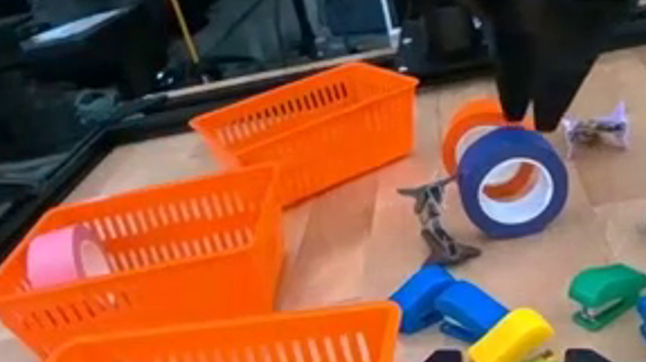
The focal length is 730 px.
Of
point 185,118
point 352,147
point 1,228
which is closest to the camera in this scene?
point 352,147

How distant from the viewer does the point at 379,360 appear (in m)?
0.279

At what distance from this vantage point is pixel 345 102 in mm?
646

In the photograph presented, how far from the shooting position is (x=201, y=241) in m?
0.487

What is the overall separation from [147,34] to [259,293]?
2.327m

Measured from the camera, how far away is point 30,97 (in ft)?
9.500

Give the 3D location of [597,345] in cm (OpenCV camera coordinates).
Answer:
(12.9, 7.7, 32.2)

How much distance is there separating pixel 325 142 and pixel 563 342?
0.267 metres

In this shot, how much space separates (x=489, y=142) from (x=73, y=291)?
0.236 meters

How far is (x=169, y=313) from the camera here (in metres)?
0.403

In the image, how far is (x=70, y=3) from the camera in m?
2.591

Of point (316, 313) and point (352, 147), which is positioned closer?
point (316, 313)

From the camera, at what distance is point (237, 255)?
0.381 m

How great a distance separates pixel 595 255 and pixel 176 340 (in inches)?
8.91

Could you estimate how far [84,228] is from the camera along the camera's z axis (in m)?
0.460

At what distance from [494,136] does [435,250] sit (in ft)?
0.253

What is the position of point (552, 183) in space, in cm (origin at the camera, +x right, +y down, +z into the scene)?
(13.5, 0.1, 41.6)

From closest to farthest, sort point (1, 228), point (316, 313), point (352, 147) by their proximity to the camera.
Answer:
1. point (316, 313)
2. point (352, 147)
3. point (1, 228)

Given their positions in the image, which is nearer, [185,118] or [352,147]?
[352,147]

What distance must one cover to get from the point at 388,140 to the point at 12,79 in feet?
6.818

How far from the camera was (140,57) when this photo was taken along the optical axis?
8.326 ft

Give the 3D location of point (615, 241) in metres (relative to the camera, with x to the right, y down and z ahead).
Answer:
(0.167, 0.034, 0.395)

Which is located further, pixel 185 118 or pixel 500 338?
pixel 185 118
